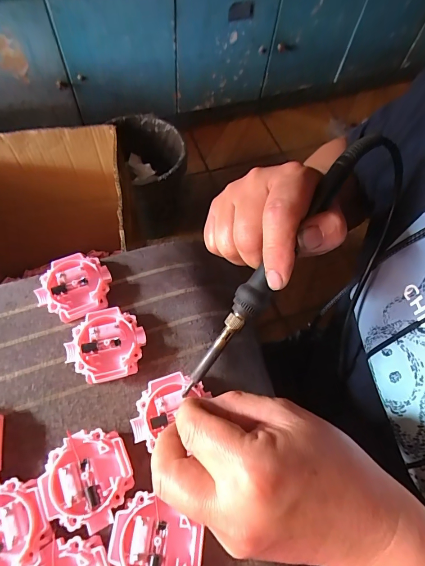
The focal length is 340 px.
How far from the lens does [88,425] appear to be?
231 millimetres

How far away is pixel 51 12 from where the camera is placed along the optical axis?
835 millimetres

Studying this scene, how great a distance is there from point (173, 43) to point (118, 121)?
33.8 centimetres

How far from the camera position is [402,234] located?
0.824 ft

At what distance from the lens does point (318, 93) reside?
4.636 feet

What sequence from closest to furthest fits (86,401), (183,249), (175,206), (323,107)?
(86,401)
(183,249)
(175,206)
(323,107)

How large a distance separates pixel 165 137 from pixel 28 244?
0.48 metres

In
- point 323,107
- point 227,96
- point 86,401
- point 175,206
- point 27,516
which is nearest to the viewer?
point 27,516

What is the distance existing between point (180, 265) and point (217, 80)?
3.772 ft

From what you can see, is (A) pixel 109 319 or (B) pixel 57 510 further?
(A) pixel 109 319

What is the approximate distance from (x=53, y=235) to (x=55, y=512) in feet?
2.40

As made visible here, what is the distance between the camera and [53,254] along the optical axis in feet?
2.87

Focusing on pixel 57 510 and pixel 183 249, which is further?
pixel 183 249

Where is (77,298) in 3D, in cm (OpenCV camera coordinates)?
(-10.5, 1.2, 26.2)

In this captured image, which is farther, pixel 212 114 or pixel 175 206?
pixel 212 114

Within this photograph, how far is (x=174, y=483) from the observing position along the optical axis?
167mm

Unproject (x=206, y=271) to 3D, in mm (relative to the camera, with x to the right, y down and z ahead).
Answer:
(-5, -10, 299)

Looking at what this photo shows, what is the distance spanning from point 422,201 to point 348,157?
6.9cm

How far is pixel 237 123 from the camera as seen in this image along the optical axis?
1.32 metres

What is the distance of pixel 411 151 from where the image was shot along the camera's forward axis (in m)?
0.25

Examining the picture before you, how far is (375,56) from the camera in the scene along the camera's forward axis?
140.4 cm

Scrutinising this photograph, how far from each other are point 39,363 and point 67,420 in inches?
1.86

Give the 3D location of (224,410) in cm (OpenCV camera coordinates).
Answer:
(0.7, 7.7, 20.3)
